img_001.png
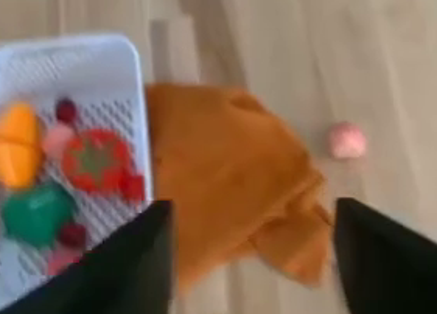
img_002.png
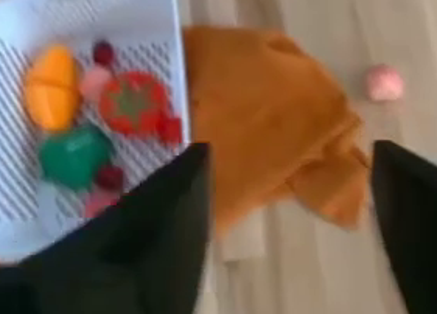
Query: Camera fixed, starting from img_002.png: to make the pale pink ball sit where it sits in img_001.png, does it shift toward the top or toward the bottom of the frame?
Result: toward the bottom
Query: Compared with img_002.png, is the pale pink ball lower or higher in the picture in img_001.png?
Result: lower
